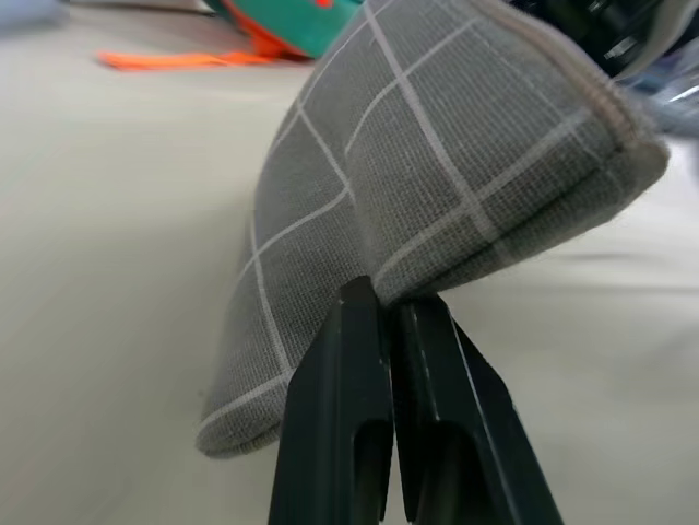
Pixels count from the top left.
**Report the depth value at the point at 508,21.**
3.3 in

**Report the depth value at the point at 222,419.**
4.1 in

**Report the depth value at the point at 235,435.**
4.0 in

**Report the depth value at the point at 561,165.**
2.4 in

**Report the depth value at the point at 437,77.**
3.4 in

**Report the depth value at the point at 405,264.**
3.0 in

